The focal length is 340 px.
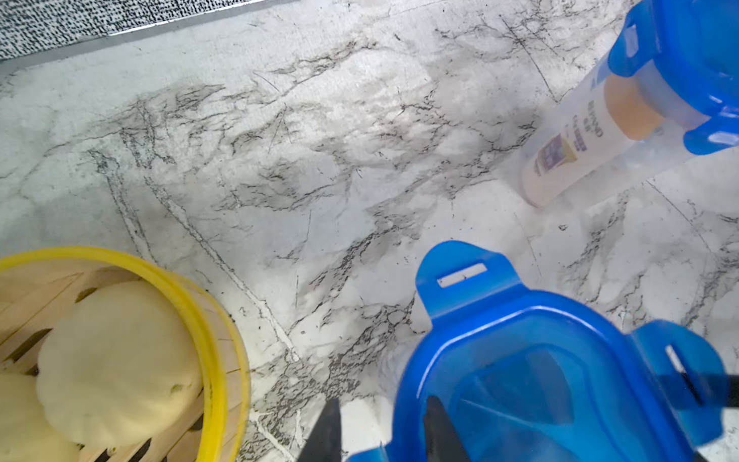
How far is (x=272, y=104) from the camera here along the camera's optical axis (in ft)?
0.873

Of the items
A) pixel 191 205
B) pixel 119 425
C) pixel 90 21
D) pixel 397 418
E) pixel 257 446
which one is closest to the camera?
pixel 397 418

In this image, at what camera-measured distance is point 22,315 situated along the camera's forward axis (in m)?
0.189

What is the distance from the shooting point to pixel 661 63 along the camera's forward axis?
0.151 m

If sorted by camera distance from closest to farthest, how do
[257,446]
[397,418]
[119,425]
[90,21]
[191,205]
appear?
[397,418] → [119,425] → [257,446] → [191,205] → [90,21]

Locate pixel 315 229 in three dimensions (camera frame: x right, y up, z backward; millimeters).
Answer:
(-39, 1, -246)

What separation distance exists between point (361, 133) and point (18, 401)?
0.240 meters

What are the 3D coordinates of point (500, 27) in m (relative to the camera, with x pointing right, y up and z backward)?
(0.124, 0.180, -0.313)

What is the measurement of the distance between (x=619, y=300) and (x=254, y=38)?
35.3 cm

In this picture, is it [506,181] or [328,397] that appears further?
[506,181]

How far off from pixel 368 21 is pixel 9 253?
30.6 cm

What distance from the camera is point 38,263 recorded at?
169 millimetres

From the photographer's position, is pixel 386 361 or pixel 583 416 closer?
pixel 583 416

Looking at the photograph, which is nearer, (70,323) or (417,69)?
(70,323)

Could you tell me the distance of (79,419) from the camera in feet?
0.502

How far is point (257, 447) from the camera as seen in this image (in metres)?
0.210

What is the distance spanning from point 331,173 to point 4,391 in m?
0.203

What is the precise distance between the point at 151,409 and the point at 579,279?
0.286 meters

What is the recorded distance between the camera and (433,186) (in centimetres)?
26.5

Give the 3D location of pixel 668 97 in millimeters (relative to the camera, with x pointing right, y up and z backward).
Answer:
(141, 60, -156)

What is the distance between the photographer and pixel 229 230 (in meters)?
0.238

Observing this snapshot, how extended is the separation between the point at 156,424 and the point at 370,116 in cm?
22.9

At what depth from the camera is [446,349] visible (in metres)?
0.105
